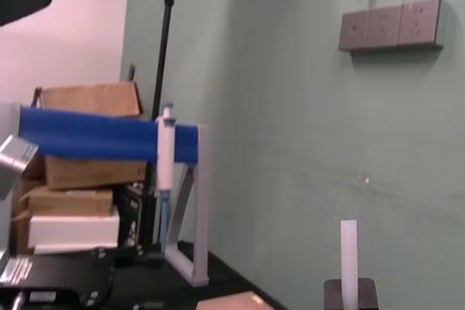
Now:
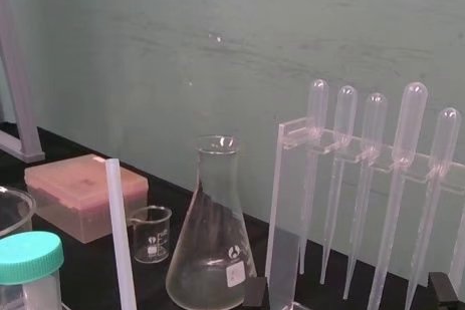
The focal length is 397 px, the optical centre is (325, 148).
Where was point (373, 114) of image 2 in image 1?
out of view
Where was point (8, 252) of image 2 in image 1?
out of view
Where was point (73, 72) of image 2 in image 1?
[234, 195]
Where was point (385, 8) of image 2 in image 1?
out of view
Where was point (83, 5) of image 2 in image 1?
[253, 141]
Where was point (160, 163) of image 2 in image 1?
[295, 290]
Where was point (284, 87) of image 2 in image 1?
[430, 235]
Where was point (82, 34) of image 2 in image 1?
[247, 164]
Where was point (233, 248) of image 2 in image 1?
out of view
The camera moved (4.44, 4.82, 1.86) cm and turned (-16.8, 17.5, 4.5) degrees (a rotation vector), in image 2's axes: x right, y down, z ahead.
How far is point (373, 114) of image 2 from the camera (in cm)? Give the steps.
In image 1: out of view, so can't triangulate
Depth ≈ 25.3 cm
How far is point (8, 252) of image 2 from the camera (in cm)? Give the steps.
In image 1: out of view, so can't triangulate
Depth ≈ 21.1 cm
